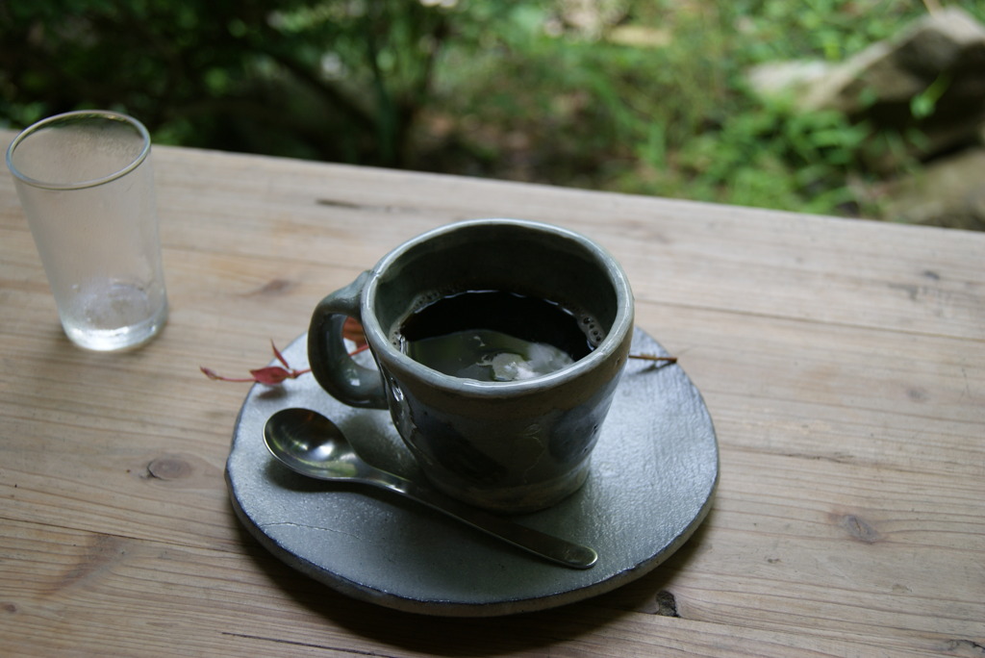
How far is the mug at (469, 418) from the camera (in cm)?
47.2
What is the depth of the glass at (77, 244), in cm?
53.3
